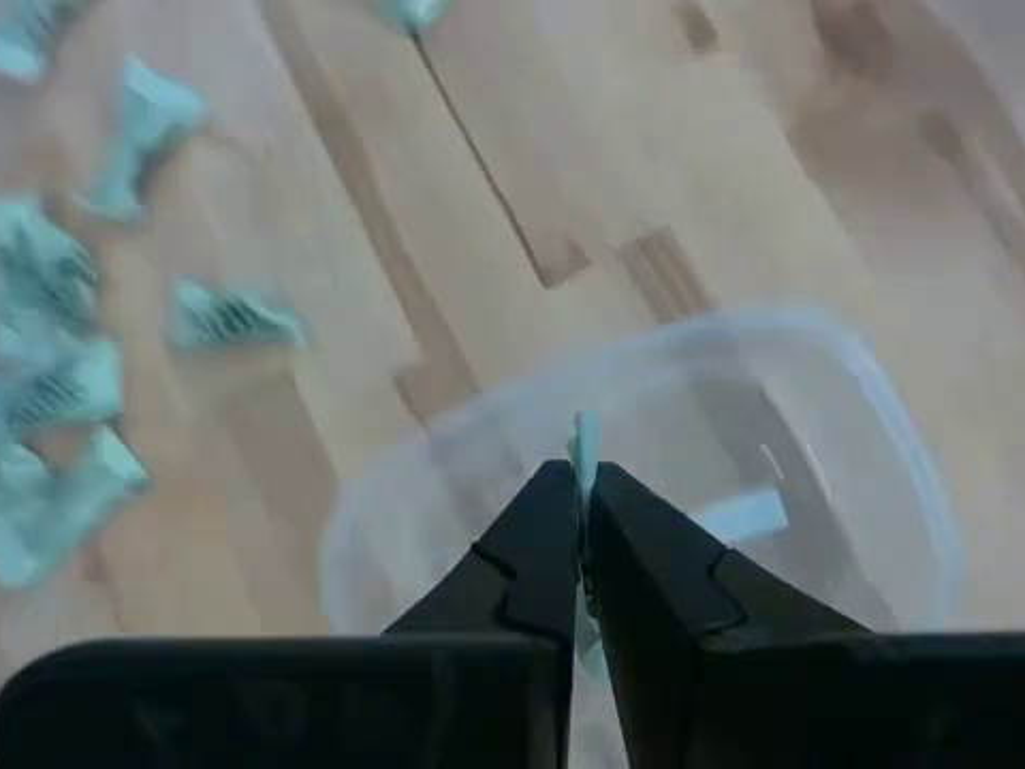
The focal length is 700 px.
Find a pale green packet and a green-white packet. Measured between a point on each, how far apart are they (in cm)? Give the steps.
Pale green packet: pixel (28, 535), depth ≈ 23.2 cm
Green-white packet: pixel (161, 105), depth ≈ 24.1 cm
Offset across the image ≈ 15.4 cm
Depth offset = 24.1 - 23.2 = 0.9 cm
Distance = √(offset across the image² + depth offset²) = √(15.4² + 0.9²) = 15.4 cm
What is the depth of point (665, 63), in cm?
22.3
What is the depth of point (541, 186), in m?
0.224
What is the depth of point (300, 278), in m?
0.234
